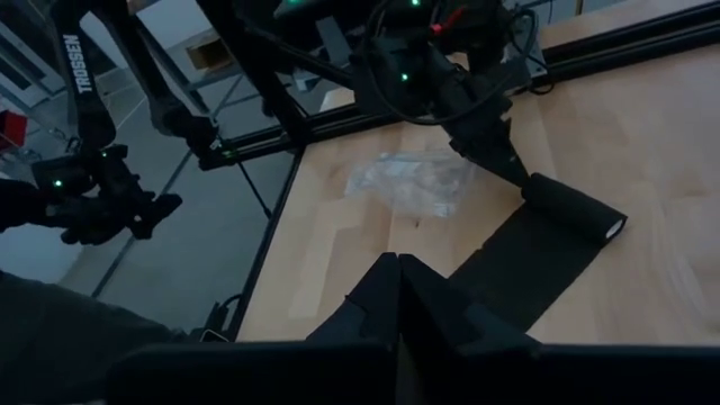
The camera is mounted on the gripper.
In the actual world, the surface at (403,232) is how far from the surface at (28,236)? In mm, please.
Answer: 2853 mm
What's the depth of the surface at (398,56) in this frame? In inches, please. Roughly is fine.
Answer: 15 in
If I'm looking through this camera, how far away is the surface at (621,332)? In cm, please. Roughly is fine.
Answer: 32 cm
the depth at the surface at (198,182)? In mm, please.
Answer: 2478 mm
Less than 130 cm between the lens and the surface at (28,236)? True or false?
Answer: False
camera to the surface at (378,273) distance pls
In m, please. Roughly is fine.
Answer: 0.09 m
